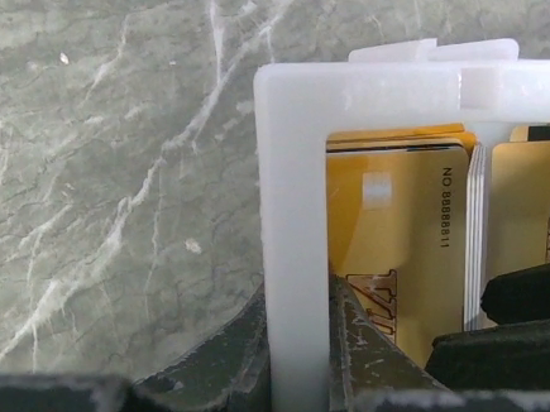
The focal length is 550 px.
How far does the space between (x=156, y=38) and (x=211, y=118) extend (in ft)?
0.113

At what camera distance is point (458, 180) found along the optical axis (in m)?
0.153

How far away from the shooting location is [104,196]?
0.183 meters

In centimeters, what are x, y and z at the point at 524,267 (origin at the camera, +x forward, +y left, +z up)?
(16.4, -7.9, -1.9)

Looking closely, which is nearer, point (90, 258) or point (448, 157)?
point (448, 157)

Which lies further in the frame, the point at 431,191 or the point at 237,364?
the point at 431,191

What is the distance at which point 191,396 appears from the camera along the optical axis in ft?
0.232

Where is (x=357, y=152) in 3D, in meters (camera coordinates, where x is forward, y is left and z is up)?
(0.149, -0.023, 0.015)

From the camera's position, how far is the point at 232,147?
0.646ft

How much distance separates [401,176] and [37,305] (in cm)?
11.5

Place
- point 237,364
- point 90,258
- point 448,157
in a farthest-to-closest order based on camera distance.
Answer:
point 90,258 → point 448,157 → point 237,364

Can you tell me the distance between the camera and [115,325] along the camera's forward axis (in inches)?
6.90

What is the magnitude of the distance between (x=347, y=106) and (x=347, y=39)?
0.477 feet

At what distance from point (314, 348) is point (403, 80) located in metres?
0.047

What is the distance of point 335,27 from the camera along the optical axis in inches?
8.58

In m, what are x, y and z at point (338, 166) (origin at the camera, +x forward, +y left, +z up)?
(0.149, -0.018, 0.011)

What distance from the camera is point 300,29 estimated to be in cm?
21.4

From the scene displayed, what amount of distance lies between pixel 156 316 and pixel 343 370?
0.354 ft

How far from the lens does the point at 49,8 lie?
7.63 inches

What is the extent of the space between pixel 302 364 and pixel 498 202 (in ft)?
0.329

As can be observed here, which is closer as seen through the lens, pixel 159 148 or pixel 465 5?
pixel 159 148

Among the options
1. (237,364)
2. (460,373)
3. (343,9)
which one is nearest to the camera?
(237,364)

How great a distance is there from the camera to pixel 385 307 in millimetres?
158
